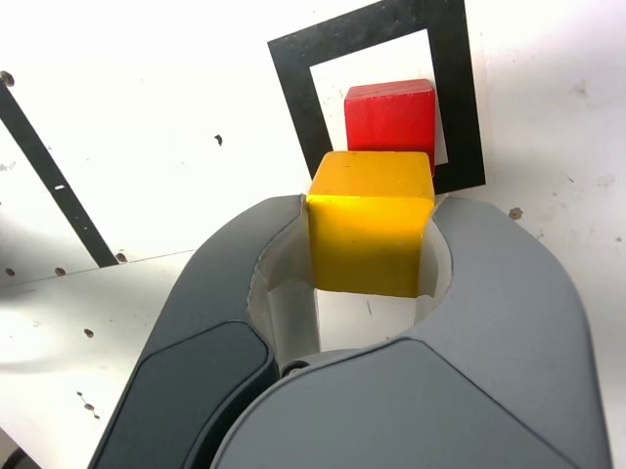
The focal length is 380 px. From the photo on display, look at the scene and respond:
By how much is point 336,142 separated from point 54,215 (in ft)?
0.724

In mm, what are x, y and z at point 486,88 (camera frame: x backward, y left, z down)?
(-194, -91, -75)

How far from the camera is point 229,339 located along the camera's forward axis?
0.072m

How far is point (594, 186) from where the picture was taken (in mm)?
208

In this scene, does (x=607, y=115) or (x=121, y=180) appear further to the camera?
(x=121, y=180)

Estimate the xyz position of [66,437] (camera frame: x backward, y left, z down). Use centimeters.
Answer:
(-44.8, 28.9, 24.0)

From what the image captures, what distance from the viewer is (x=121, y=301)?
0.317m

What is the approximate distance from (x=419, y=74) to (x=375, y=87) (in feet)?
0.086

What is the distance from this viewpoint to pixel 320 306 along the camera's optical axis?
283mm

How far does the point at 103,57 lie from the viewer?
220 mm

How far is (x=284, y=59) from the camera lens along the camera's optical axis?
20.4 centimetres

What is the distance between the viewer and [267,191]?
0.801ft

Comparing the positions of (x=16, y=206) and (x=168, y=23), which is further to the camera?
(x=16, y=206)

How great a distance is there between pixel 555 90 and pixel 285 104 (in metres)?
0.139

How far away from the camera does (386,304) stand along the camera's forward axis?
271mm

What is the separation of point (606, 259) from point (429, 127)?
152 millimetres

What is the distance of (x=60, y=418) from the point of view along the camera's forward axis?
0.430 m

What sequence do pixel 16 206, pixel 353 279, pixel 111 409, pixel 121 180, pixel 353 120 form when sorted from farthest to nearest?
pixel 111 409 > pixel 16 206 > pixel 121 180 > pixel 353 120 > pixel 353 279

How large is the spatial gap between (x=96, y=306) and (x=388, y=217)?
0.998ft

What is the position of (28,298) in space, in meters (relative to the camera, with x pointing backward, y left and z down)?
(-0.336, 0.250, 0.057)

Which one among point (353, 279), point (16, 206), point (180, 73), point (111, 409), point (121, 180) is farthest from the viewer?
point (111, 409)

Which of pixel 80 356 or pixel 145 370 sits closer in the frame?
pixel 145 370

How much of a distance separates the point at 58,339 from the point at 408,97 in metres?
0.376
